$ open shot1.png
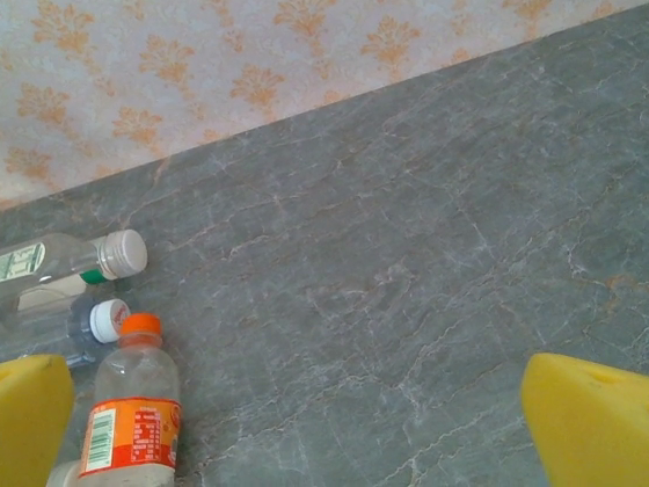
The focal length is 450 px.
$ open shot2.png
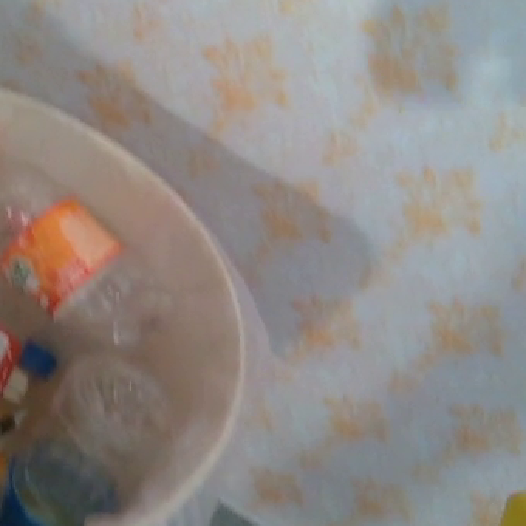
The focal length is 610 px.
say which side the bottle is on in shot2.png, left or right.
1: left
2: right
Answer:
1
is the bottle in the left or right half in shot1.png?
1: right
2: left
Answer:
2
